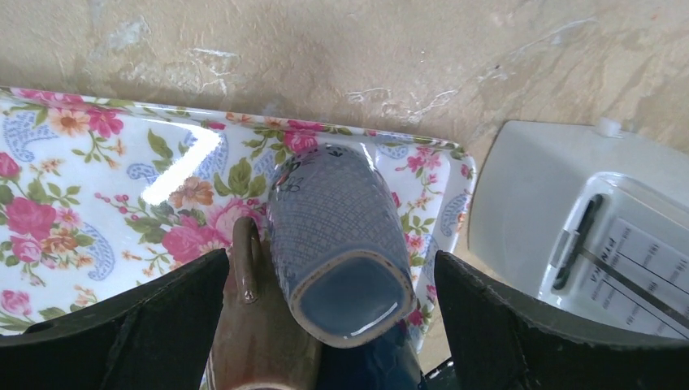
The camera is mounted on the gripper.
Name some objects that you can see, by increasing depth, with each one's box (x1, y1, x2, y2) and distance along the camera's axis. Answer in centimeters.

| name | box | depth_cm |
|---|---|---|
| blue ceramic mug | [267, 145, 414, 348] | 11.9 |
| brown ceramic mug | [206, 217, 321, 390] | 15.2 |
| white kitchen scale | [469, 119, 689, 339] | 16.1 |
| floral tray | [0, 88, 475, 350] | 18.7 |
| dark blue mug | [316, 321, 427, 390] | 19.4 |

